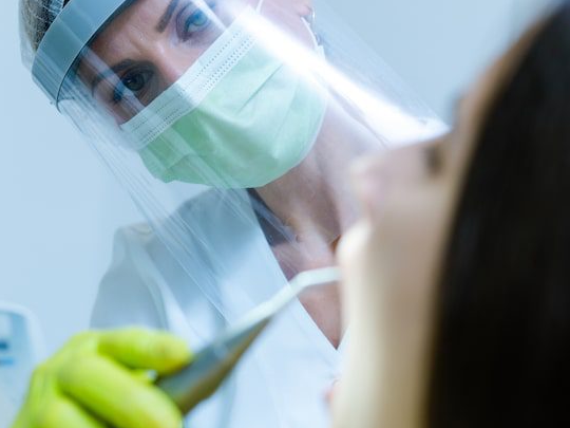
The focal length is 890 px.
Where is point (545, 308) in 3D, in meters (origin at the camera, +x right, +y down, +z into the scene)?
(0.12, 0.04, 0.43)

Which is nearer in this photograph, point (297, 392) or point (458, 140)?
point (458, 140)

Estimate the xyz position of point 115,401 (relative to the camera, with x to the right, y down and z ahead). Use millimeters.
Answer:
(-129, 142, 684)

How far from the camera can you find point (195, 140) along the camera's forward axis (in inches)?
35.5

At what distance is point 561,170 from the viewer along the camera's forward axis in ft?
1.42

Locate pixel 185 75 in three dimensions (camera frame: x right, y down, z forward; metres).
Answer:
(-0.10, -0.14, 0.89)

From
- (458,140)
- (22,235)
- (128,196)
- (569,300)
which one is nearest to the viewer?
(569,300)

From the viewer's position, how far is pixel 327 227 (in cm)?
85

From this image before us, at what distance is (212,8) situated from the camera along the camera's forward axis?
91 centimetres

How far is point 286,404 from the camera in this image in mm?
891

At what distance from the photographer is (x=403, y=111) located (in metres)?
0.90

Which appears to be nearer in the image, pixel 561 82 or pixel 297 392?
pixel 561 82

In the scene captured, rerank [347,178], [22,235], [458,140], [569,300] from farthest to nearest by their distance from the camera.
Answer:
1. [22,235]
2. [347,178]
3. [458,140]
4. [569,300]

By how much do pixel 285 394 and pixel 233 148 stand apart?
9.8 inches

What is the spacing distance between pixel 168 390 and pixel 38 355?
2.78 feet

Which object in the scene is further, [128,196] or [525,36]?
[128,196]

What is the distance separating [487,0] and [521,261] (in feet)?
4.29

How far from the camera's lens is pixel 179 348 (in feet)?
2.20

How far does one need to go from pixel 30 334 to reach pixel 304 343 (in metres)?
0.75

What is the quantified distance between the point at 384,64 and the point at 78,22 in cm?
32

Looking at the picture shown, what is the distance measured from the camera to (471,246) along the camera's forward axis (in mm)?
448

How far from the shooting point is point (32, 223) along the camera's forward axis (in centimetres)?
160

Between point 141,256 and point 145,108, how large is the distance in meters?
0.22
